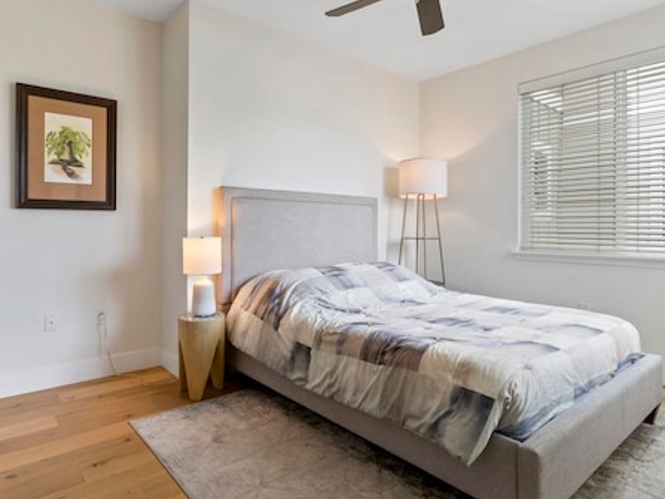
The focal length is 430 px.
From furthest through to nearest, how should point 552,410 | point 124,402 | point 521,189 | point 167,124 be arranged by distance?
point 521,189 → point 167,124 → point 124,402 → point 552,410

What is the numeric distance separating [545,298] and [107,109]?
144 inches

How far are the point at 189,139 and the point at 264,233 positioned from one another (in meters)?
0.83

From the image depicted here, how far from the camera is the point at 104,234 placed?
3011 millimetres

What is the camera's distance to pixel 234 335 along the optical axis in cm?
285

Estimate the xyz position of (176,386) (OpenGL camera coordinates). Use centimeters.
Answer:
(-104, -90, -290)

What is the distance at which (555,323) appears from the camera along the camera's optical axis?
7.44ft

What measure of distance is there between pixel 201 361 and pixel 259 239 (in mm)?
927

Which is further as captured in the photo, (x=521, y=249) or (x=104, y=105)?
(x=521, y=249)

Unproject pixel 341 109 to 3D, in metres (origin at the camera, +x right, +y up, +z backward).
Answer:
(0.07, 1.26, -3.81)

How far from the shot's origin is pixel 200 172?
2937 mm

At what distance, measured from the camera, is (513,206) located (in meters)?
3.80

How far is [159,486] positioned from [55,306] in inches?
63.5

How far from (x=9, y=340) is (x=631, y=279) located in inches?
166

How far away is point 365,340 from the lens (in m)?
2.05

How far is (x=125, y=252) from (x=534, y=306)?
2.81 m

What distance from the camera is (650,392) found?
229cm

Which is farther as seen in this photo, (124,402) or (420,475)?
(124,402)

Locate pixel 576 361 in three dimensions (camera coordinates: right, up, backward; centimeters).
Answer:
(100, -45, -184)

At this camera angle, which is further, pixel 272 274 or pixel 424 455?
pixel 272 274

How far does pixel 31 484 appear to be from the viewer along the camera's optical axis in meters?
1.83

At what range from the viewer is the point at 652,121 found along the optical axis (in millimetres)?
3077

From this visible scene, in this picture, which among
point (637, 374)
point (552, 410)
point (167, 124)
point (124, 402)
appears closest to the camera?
point (552, 410)
